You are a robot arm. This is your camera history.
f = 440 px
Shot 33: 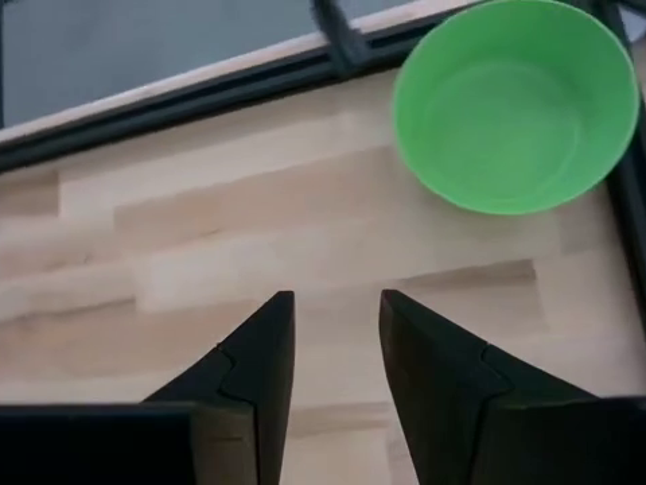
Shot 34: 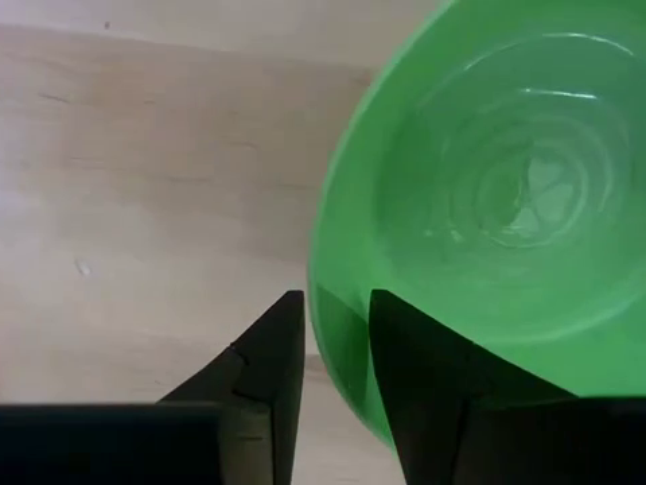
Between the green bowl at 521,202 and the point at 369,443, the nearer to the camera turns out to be the green bowl at 521,202.
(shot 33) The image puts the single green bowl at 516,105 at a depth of 278 mm.
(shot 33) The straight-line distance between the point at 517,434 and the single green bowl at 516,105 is 268 mm.
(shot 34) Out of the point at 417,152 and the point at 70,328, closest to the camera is the point at 417,152.
